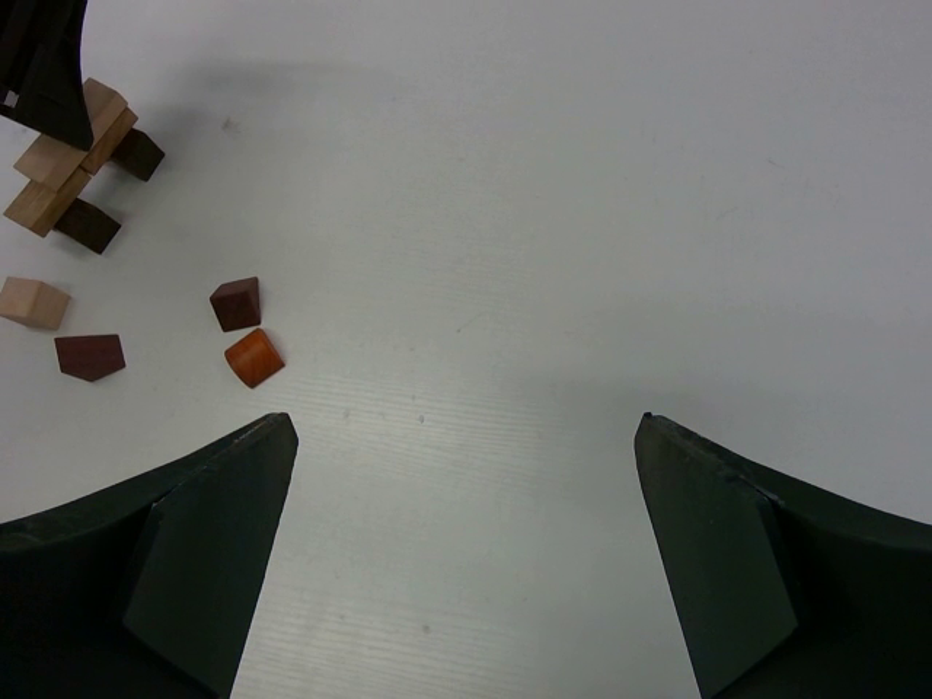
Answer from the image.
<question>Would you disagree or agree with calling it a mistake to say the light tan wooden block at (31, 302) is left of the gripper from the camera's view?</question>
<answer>disagree</answer>
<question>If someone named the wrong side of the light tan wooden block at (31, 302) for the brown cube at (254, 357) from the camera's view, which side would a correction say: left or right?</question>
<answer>right</answer>
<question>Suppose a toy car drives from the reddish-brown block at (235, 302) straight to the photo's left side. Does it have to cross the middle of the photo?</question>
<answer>no</answer>
